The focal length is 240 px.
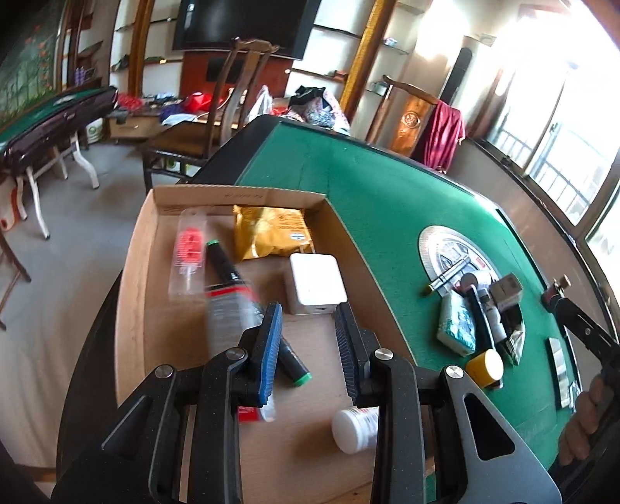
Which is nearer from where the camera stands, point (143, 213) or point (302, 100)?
point (143, 213)

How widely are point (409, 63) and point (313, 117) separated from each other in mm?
1004

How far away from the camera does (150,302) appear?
0.165m

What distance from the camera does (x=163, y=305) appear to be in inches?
6.64

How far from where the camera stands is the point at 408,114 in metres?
1.065

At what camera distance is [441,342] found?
0.741ft

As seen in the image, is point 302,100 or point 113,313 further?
point 302,100

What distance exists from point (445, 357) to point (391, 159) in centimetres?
53.4

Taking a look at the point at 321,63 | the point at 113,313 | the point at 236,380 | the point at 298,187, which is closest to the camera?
the point at 236,380

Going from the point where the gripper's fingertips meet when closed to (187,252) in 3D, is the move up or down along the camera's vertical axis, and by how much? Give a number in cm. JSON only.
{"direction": "up", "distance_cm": 3.6}

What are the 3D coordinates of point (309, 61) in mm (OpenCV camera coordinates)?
(14, -1672, 1577)

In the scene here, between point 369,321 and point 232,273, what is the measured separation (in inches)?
5.11

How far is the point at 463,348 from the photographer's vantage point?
0.214 m

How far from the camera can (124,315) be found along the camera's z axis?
123mm

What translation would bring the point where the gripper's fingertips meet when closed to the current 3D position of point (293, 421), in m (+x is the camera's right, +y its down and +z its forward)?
(-0.010, 0.086, 0.012)

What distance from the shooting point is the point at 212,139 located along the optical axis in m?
0.838

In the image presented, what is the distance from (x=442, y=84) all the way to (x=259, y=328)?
86.51 inches

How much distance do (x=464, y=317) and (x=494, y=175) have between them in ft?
5.831

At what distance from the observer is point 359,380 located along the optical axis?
70mm

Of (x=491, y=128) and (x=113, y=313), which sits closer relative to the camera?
(x=113, y=313)

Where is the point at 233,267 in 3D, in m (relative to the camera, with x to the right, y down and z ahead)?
(-0.063, 0.011, 0.198)

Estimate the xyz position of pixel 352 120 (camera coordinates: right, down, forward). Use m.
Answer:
(0.405, -1.209, 1.906)

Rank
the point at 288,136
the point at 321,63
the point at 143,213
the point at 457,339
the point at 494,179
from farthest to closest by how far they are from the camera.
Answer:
the point at 321,63, the point at 494,179, the point at 288,136, the point at 457,339, the point at 143,213

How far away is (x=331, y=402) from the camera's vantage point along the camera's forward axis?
6.26 inches

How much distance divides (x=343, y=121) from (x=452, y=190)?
57.68 inches

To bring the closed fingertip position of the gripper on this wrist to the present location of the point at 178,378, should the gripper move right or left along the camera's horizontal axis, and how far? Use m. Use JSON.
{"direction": "left", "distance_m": 0.042}

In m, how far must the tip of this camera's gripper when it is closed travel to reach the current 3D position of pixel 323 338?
0.076
